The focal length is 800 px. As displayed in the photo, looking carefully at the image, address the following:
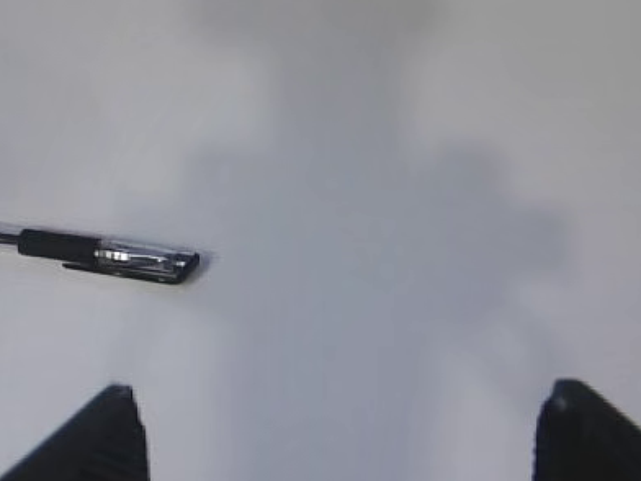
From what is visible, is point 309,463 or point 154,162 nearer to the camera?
point 309,463

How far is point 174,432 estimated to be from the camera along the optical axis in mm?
296

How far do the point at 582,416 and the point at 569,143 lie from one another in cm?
21.7

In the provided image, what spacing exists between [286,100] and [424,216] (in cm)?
7.1

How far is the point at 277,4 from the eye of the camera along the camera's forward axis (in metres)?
0.324

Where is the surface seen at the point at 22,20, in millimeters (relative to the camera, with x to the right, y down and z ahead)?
(-122, -90, 334)

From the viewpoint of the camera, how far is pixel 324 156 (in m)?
0.309

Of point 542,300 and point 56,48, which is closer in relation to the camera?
point 542,300

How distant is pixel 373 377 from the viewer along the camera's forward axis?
292 millimetres

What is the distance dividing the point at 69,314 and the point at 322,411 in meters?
0.103

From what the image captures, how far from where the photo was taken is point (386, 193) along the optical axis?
11.97 inches

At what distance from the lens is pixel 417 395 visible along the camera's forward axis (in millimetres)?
289

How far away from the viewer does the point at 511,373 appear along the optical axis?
0.941ft

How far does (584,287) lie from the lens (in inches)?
11.41

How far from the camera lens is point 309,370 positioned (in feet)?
0.967

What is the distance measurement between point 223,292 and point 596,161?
0.148 metres

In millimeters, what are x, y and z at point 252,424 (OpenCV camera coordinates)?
(-25, 67, 293)

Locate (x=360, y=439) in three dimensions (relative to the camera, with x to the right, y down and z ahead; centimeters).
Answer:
(1.4, 7.1, 28.8)

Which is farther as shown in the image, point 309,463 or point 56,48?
point 56,48

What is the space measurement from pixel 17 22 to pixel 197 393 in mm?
169

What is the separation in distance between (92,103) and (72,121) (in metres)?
0.010
